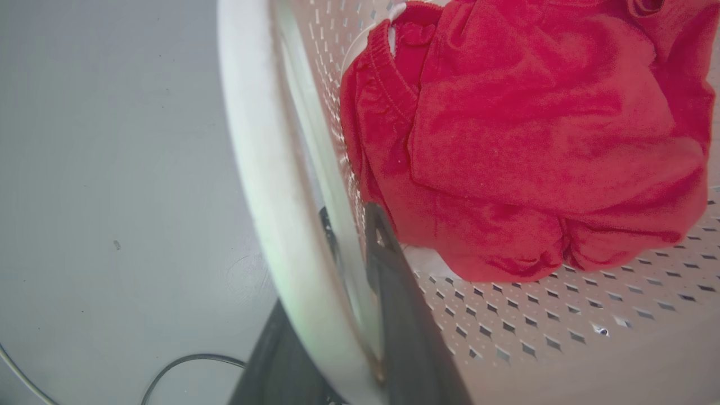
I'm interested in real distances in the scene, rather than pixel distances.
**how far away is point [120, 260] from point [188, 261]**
about 3.4 inches

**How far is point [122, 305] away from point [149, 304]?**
about 1.4 inches

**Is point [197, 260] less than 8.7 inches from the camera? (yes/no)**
no

